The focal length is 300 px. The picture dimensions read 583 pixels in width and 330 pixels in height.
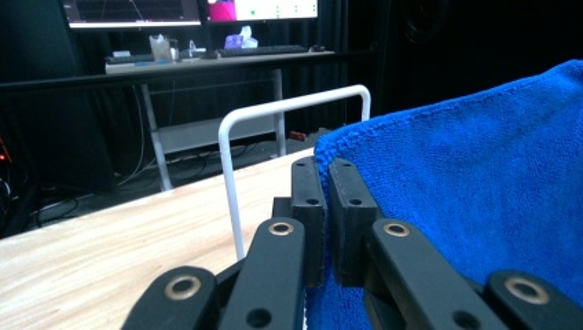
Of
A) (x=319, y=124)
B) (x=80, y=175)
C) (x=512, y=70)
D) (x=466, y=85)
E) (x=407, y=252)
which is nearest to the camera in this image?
(x=407, y=252)

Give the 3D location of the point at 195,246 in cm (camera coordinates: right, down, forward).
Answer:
(-12.1, 10.2, 37.5)

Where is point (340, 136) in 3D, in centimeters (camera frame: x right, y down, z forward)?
(2.1, -1.3, 13.2)

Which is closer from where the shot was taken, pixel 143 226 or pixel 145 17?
pixel 143 226

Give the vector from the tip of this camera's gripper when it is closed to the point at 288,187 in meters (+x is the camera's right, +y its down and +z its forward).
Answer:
(-0.016, 0.029, 0.384)

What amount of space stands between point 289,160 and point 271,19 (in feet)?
4.24

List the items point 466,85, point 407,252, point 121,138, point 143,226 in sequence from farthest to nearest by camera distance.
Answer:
point 121,138
point 466,85
point 143,226
point 407,252

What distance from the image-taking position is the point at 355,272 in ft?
0.27

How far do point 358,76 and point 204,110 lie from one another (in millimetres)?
1063

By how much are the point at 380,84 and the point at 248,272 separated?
1.57 meters

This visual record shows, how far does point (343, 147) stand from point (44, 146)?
6.121 feet

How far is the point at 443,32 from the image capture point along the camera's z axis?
1307 millimetres

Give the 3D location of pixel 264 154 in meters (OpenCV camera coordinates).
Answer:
(-0.201, -0.079, 2.198)

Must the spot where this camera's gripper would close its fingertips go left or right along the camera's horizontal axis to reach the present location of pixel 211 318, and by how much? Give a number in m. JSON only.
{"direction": "left", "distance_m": 0.025}

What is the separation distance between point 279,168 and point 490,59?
1117mm

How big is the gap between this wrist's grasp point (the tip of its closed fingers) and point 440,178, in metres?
0.09

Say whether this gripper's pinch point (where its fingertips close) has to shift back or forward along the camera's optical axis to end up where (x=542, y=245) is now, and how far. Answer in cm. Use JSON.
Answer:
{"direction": "forward", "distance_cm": 7.4}

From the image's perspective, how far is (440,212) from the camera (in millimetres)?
169

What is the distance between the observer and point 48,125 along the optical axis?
141.8cm

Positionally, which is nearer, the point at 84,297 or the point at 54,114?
the point at 84,297

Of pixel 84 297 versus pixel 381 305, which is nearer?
pixel 381 305

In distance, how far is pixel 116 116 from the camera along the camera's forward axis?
1765mm

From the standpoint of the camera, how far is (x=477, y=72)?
124.1 cm

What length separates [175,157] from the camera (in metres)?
2.10

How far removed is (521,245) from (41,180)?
2085mm

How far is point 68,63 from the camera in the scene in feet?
4.03

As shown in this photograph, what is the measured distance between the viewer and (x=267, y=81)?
7.259 feet
